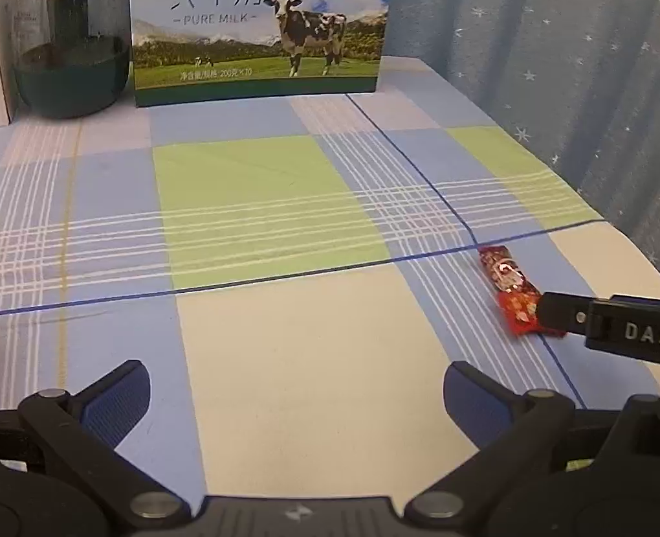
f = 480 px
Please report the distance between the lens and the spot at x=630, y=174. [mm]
Maybe 916 millimetres.

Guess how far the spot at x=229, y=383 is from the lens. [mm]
About 247 millimetres.

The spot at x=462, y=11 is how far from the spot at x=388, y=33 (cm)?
About 12.4 centimetres apart.

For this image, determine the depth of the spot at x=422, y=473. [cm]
The spot at x=422, y=473 sits about 22.3 centimetres away.

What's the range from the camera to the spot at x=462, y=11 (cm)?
Close to 65.0 centimetres.

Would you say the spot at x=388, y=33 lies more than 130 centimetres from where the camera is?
no

